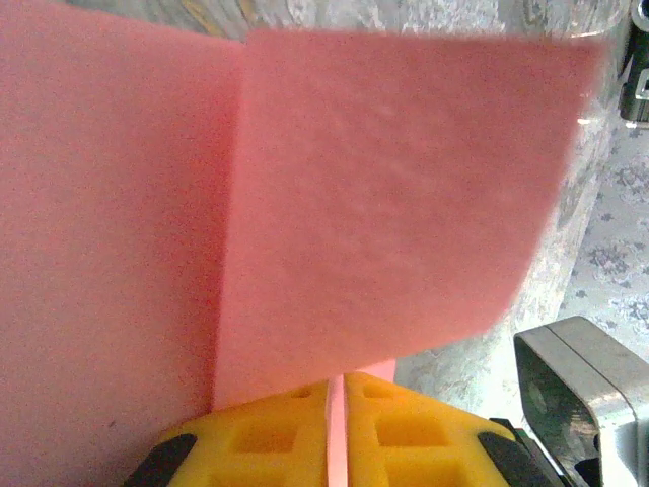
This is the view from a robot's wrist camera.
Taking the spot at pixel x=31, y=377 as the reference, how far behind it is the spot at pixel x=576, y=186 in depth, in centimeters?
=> around 29.0 centimetres
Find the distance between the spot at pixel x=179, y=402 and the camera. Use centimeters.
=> around 6.3 centimetres
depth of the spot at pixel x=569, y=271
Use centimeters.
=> around 48.3 centimetres
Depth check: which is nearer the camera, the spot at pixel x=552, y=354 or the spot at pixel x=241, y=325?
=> the spot at pixel x=241, y=325
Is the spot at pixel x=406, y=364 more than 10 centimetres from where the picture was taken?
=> yes
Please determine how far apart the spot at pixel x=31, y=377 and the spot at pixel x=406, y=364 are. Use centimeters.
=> around 12.0 centimetres
